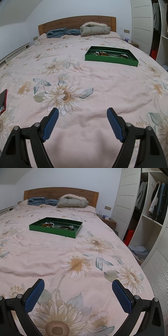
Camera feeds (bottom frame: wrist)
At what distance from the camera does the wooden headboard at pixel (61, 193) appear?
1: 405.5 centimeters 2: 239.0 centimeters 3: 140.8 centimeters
3: 140.8 centimeters
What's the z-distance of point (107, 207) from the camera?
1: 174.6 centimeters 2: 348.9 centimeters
1: 174.6 centimeters
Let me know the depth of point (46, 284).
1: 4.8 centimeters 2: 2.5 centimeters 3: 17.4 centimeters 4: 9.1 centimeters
3: 17.4 centimeters
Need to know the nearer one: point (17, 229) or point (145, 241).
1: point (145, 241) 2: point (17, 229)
2: point (17, 229)
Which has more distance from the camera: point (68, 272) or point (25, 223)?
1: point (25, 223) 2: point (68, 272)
1: point (25, 223)
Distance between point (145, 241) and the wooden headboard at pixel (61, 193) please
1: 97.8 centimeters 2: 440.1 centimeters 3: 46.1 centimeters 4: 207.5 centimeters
4: 207.5 centimeters
